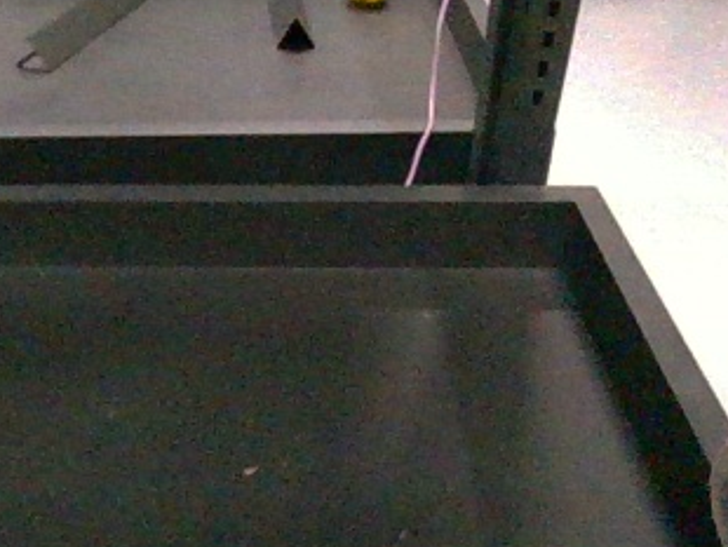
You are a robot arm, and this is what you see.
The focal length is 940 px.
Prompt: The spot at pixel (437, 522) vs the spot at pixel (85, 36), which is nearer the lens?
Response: I'd say the spot at pixel (437, 522).

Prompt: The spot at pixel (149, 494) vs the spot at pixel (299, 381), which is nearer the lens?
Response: I'd say the spot at pixel (149, 494).

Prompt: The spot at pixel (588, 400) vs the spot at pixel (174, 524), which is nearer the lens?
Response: I'd say the spot at pixel (174, 524).

